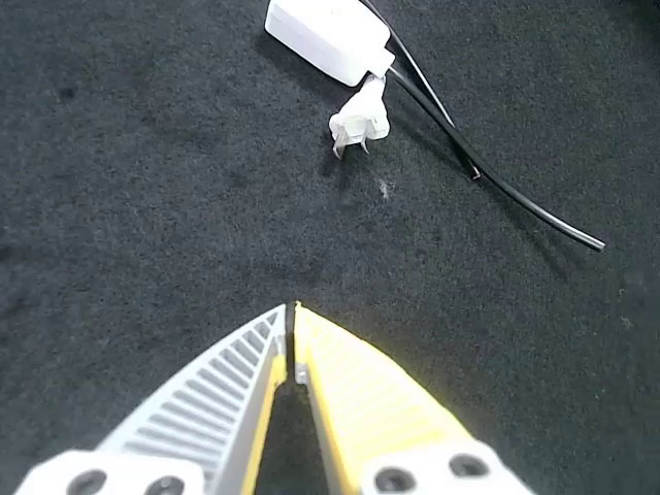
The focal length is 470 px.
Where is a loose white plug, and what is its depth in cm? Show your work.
Position in the image: (359, 123)
Opposite edges: (330, 119), (386, 114)
Size in pixels = sqrt((386 - 330)**2 + (119 - 114)**2) = 56 px
Actual size ~ 2.3 cm
Distance from the camera = focal length * actual size / size in pixels = 470 * 2.3 / 56 = 19.3 cm
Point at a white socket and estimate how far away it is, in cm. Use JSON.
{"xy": [327, 40], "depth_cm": 19.7}
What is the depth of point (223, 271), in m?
0.17
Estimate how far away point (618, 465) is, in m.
0.20
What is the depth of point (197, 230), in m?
0.17
